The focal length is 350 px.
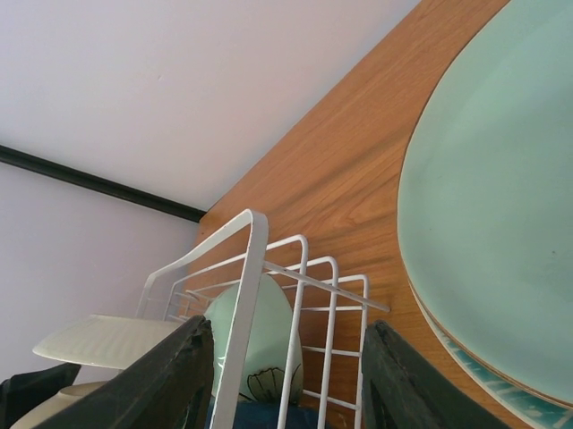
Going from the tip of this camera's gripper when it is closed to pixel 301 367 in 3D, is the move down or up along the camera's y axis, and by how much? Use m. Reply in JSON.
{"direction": "down", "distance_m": 0.080}

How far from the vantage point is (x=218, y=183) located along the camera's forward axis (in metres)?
0.751

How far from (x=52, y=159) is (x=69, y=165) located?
0.114 feet

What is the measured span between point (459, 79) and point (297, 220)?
0.240 metres

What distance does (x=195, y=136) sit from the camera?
599 mm

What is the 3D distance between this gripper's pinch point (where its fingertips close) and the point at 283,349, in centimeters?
17.0

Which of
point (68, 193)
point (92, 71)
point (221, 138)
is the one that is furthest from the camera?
point (68, 193)

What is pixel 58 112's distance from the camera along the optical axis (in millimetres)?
594

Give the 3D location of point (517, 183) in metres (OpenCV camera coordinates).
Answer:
(0.115, -0.015, 0.173)

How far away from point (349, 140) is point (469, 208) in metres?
0.192

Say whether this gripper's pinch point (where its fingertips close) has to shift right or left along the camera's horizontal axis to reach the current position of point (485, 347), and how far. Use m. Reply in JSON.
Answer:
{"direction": "right", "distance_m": 0.083}

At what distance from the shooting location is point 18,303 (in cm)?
71.6

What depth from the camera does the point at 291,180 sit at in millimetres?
462

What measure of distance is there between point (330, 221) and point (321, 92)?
206 mm

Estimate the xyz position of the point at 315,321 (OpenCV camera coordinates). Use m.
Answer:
(0.026, 0.095, 0.307)

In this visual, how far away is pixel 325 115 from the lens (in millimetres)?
432

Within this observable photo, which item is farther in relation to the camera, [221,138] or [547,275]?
[221,138]

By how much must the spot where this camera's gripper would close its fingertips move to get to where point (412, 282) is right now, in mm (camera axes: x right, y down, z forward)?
(65, 5, 89)

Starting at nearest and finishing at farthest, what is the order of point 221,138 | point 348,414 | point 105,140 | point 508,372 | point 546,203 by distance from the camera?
point 508,372 < point 546,203 < point 348,414 < point 221,138 < point 105,140

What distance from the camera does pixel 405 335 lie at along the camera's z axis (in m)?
0.223

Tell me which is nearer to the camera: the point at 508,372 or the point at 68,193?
the point at 508,372

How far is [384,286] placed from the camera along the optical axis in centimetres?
25.2

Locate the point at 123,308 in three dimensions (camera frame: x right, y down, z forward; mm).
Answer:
(-377, 223, 805)

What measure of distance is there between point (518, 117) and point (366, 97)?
0.195 metres

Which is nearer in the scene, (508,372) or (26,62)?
(508,372)

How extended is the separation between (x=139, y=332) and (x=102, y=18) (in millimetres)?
356

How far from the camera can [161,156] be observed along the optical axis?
683 millimetres
